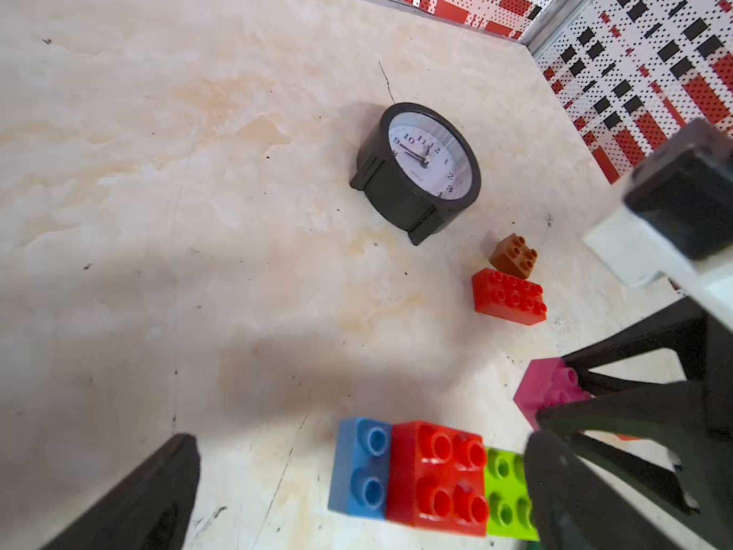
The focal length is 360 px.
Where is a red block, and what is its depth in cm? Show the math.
Location: (437, 457)
Edges: (389, 470), (483, 484)
Span in pixels = √((483 − 389)² + (484 − 470)²) = 95 px
Actual span ≈ 3.8 cm
Distance = focal length × actual span ÷ span in pixels = 360 × 3.8 ÷ 95 = 14.4 cm
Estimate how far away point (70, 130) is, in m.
0.216
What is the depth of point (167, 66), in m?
0.268
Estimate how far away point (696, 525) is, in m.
0.144
